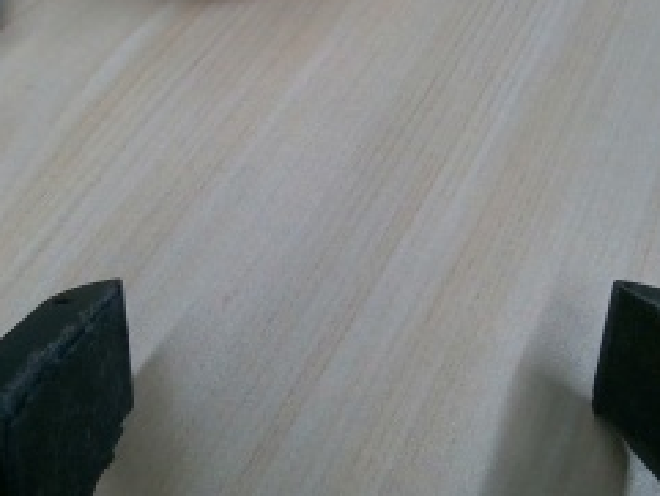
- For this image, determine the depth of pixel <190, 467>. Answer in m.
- 0.095 m
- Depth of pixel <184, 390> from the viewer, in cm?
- 10.2 cm
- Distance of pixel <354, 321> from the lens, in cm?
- 11.0 cm
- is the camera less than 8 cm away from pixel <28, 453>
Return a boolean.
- True
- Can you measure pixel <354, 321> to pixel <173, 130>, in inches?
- 2.4 in
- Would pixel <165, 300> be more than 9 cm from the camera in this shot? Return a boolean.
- True
